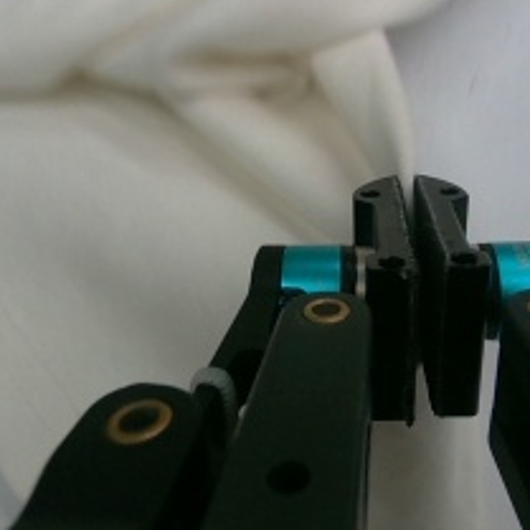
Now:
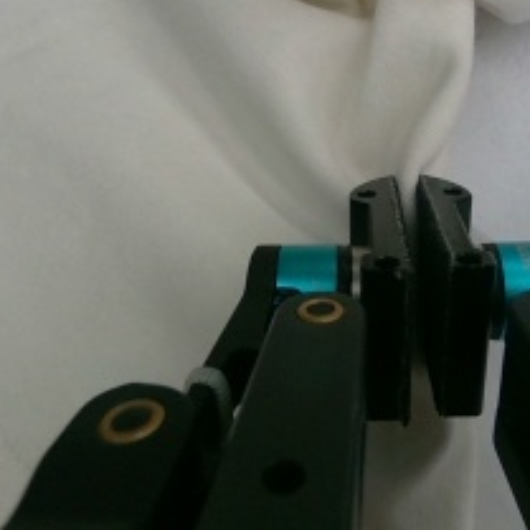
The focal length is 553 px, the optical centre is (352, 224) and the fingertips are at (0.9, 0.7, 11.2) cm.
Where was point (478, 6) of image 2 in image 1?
[387, 31]
